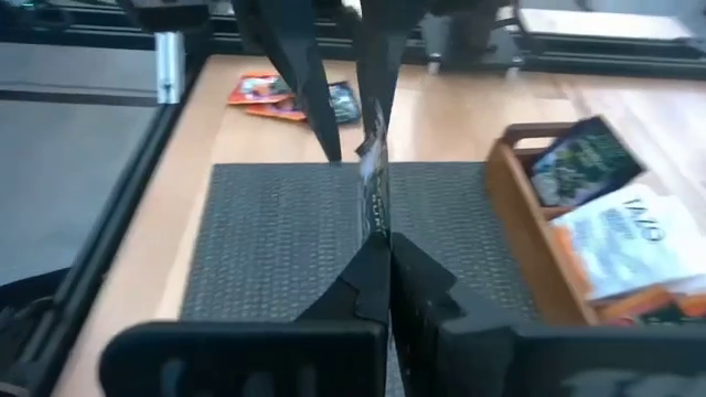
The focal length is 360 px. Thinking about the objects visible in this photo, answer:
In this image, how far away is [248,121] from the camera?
1.303ft

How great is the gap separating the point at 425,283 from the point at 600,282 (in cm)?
23.3

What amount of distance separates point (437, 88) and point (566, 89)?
0.570 feet

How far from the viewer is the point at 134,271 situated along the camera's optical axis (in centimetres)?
28.1

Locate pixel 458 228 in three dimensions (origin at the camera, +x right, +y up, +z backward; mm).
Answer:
(95, -27, -322)

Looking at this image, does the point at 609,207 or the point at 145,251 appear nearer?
the point at 609,207

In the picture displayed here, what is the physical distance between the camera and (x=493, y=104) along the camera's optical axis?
44.1 cm

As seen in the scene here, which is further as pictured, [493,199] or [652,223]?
[493,199]

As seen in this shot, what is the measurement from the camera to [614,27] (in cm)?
55.6

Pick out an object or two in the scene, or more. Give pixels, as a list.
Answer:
- dark tea sachet [375,193]

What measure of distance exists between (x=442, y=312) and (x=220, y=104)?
40.9cm

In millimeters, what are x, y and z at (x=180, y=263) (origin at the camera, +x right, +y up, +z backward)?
(-138, -52, -288)

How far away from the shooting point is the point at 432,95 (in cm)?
44.6

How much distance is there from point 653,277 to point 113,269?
0.384 metres

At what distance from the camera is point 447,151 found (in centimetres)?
38.4

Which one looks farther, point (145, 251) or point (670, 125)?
point (670, 125)

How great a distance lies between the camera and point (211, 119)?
39.6 centimetres

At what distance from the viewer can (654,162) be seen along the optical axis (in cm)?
39.1
